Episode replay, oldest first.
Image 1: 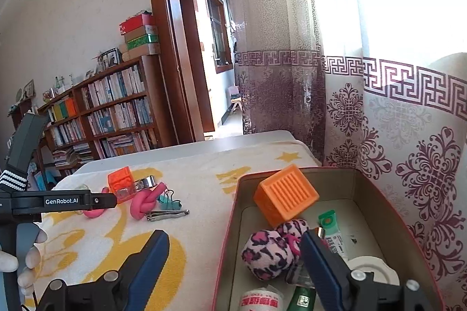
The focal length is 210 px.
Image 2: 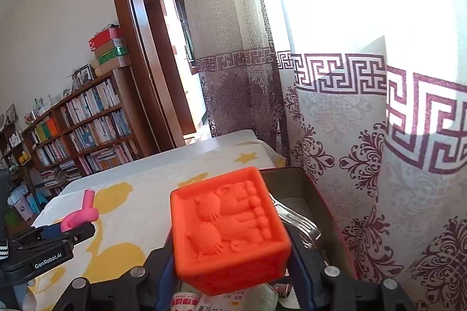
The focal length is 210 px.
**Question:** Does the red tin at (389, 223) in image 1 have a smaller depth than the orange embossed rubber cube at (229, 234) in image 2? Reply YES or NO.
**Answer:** NO

